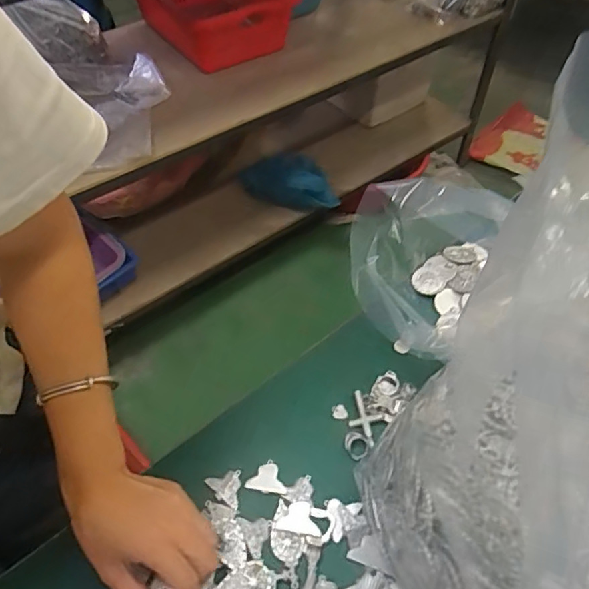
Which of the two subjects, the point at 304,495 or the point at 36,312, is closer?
the point at 36,312

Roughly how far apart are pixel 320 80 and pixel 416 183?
0.659 meters

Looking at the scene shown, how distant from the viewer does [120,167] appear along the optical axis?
89.4 cm

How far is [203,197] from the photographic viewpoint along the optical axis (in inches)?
53.99

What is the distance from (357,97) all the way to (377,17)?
13.41 inches

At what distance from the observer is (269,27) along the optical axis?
1.132 metres

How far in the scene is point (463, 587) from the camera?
318 mm

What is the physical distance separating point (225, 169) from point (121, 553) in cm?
112.7

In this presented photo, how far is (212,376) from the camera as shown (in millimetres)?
1389

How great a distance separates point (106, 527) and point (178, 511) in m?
0.052

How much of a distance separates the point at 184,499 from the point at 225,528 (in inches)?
1.93

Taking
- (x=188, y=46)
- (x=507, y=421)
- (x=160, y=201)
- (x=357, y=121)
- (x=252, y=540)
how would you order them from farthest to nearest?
(x=357, y=121) > (x=160, y=201) > (x=188, y=46) > (x=252, y=540) > (x=507, y=421)

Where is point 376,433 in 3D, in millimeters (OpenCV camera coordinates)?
(76, 127, 499)

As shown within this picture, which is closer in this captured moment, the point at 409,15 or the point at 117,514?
the point at 117,514

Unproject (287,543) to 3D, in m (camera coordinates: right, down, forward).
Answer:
(-0.007, 0.199, 0.437)

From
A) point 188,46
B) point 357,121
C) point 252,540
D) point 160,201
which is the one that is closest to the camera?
point 252,540

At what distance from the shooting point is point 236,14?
94.4 centimetres

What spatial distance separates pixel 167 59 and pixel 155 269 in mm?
563

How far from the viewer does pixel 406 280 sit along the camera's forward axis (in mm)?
587

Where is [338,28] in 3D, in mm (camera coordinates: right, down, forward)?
(123, -744, 1289)

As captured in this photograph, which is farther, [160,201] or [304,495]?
[160,201]

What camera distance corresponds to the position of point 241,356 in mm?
1423

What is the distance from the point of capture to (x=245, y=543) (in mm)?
430
